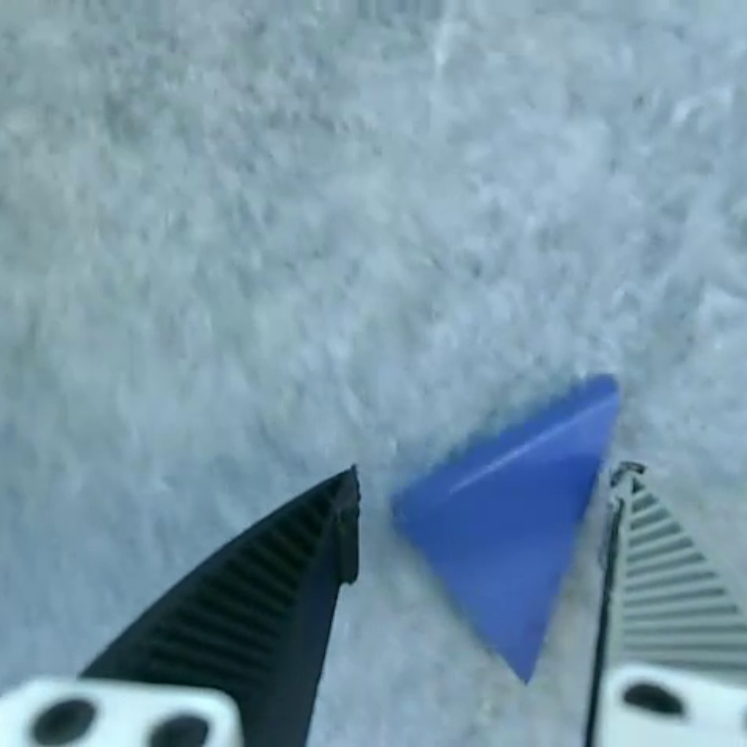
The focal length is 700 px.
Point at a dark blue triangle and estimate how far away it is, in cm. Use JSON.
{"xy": [509, 506], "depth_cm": 12.4}
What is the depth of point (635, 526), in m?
0.104
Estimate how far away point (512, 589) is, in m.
0.131
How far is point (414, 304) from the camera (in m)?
0.119
